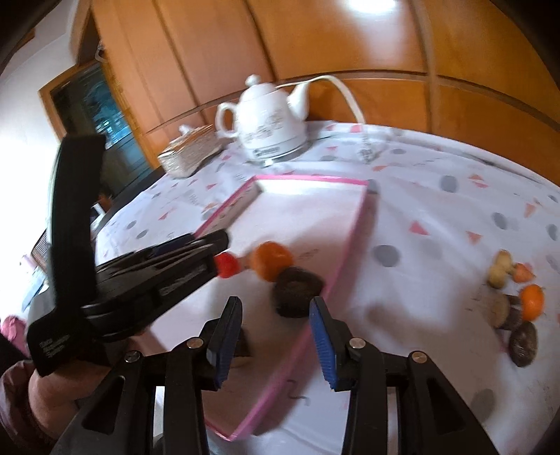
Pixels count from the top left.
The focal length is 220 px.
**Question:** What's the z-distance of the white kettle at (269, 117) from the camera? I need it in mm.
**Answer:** approximately 363 mm

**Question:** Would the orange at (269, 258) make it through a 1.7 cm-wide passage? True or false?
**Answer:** false

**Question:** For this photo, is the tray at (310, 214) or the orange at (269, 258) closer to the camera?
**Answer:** the orange

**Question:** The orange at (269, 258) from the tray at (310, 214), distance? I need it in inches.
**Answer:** approximately 4 in

